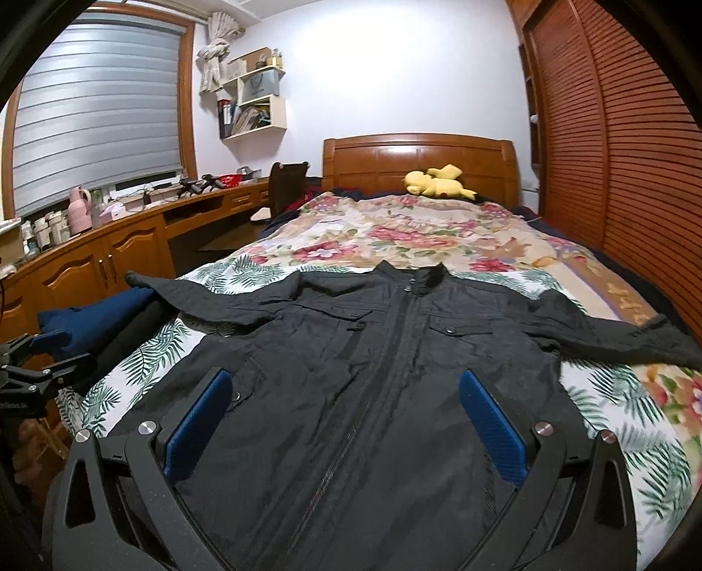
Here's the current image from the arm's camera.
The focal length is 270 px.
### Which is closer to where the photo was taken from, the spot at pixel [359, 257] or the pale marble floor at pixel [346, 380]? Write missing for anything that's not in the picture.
missing

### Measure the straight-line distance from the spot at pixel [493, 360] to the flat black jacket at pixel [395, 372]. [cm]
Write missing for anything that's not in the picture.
Around 13.3 centimetres

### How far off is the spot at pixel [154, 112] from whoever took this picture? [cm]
Around 111.6 centimetres

